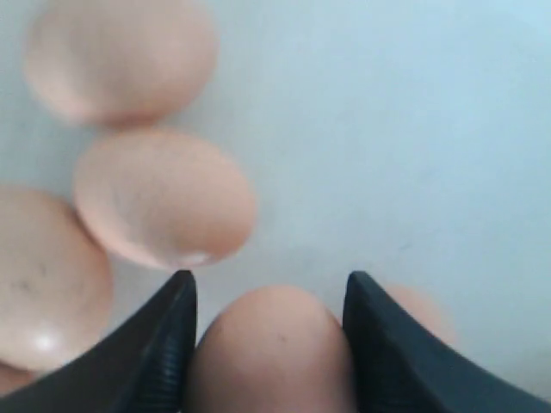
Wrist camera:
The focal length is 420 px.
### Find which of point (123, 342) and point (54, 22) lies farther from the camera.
Point (54, 22)

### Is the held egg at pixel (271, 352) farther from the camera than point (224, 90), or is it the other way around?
Point (224, 90)

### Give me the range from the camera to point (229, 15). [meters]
0.178 metres

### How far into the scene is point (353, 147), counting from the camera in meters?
0.182 metres

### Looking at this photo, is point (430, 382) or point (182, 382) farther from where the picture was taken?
Point (182, 382)

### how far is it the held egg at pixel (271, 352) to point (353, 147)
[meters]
0.111 metres

